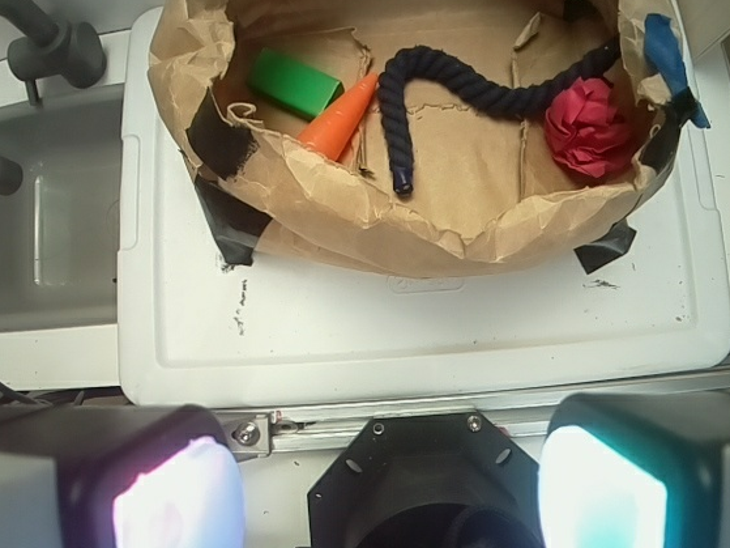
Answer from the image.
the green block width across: 3.2 centimeters
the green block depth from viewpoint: 28.2 centimeters
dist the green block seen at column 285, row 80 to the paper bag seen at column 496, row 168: 15.1 centimeters
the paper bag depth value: 28.1 centimeters
